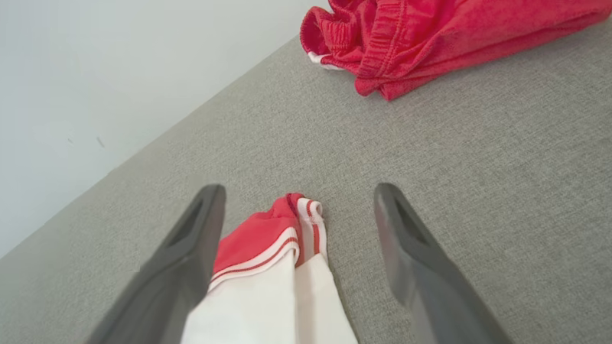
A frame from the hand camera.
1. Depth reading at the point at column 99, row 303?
Approximately 30.3 cm
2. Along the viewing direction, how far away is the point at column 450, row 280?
Approximately 7.3 cm
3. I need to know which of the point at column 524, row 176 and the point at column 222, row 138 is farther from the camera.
The point at column 222, row 138
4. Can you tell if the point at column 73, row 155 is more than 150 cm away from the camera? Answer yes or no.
No
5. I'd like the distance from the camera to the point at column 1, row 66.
Approximately 52.5 cm
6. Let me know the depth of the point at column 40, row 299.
Approximately 37.2 cm
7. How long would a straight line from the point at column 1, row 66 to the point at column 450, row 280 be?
Approximately 66.1 cm
